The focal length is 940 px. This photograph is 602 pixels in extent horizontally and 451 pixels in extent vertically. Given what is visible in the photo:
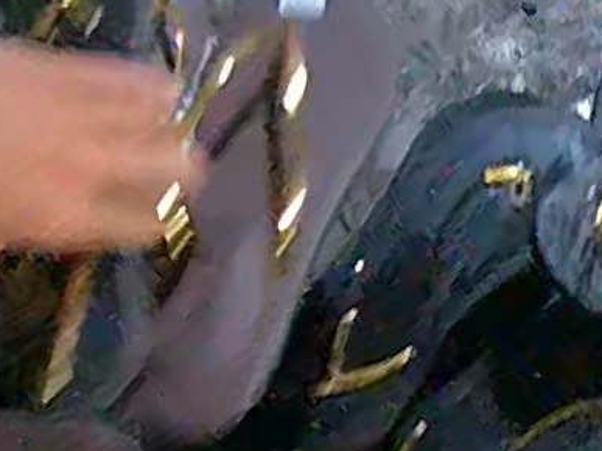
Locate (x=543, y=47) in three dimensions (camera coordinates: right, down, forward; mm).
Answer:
(183, -135, 689)

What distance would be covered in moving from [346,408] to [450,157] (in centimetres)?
16.5

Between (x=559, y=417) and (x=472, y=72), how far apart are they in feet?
0.940

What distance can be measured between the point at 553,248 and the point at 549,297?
3.8 cm

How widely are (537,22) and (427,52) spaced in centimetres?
9.1

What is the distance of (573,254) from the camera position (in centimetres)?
46.9

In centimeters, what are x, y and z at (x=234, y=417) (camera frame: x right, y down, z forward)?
(-3.7, 10.9, 54.5)

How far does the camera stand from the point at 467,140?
1.875ft

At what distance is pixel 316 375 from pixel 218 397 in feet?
0.184

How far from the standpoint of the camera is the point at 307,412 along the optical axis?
544 millimetres

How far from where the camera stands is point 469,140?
571 mm

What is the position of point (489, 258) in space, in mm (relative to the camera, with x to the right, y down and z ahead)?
(107, 19, 525)

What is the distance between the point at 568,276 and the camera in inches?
18.37

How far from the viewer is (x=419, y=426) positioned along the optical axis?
52.9 centimetres

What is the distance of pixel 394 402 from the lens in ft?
1.760

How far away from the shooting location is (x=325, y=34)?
0.693m

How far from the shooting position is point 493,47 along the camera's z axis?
69.5cm
